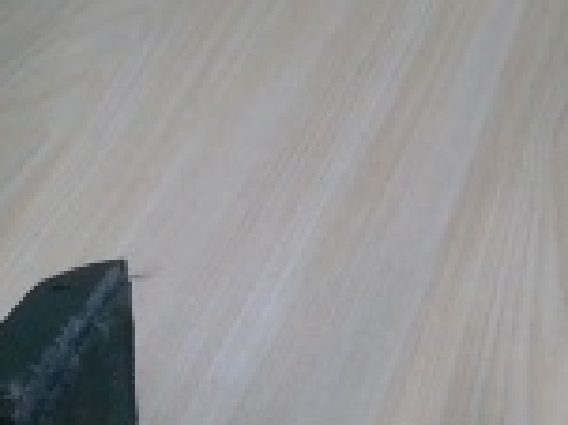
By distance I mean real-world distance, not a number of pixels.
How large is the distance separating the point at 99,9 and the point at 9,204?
0.325 ft

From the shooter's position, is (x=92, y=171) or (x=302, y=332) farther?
(x=92, y=171)

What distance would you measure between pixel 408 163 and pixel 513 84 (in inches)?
1.95

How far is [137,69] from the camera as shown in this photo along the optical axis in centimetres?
27.6

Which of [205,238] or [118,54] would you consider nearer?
[205,238]

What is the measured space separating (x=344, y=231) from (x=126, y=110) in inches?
3.40

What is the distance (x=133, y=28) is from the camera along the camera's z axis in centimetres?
29.2

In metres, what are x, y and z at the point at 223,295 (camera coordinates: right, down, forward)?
(-0.015, 0.021, 0.206)

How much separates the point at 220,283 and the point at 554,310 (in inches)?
3.28

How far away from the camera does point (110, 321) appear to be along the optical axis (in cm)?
9.4

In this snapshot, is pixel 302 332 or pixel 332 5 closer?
pixel 302 332

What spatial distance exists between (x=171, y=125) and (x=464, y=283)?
10.5 cm

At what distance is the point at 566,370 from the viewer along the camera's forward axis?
18.3 centimetres

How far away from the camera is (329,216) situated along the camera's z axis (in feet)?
0.729

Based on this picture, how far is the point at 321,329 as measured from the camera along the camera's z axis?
0.196 m

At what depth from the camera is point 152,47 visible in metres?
0.284

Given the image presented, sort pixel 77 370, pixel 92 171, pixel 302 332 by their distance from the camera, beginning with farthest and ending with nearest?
pixel 92 171 → pixel 302 332 → pixel 77 370

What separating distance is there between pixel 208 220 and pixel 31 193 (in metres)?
0.054

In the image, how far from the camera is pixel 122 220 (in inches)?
8.95

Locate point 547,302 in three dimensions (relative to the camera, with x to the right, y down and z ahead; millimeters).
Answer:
(64, 22, 196)

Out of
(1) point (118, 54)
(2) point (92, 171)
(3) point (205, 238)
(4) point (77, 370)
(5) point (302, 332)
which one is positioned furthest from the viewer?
(1) point (118, 54)

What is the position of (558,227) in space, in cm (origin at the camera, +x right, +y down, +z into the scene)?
(7.2, 0.4, 21.3)

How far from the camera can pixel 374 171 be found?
233 mm
